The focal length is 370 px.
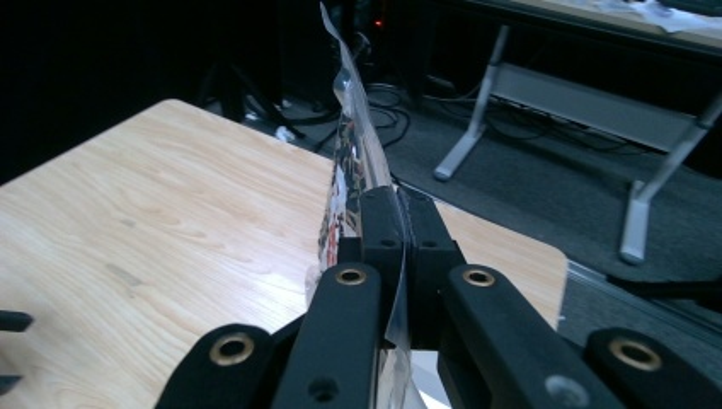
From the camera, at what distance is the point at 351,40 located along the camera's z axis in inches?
73.61

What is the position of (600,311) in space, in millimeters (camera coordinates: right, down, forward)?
(767, 335, 1166)

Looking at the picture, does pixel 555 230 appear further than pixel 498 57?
No

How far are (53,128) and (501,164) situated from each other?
1653 mm

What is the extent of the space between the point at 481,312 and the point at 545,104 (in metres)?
1.705

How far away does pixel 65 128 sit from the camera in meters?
1.136

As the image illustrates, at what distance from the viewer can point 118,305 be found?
43.8cm

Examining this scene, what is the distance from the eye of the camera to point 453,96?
205.1 cm

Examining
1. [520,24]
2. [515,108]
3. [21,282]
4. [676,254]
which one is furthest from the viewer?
[515,108]

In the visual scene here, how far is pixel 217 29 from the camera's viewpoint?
144.4 centimetres

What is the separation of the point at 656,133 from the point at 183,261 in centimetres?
163.7

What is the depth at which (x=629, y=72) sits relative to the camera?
1.442 m

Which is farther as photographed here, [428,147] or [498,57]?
[428,147]

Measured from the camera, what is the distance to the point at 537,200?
1509 millimetres

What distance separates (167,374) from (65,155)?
1.532 feet

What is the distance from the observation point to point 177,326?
422 mm

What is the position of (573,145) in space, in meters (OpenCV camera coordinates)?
(1.039, -0.291, 1.785)

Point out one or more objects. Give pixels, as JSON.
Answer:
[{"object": "bag", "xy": [353, 162]}]
